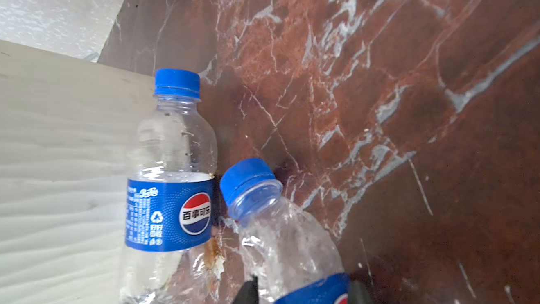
**Does the bottle at (x=174, y=150) appear on the right-hand side relative to the gripper? True or false?**
False.

**From the fingertips, how far forward (along the gripper axis) is the bottle at (x=174, y=150)? No need to be exact.**
4 inches.

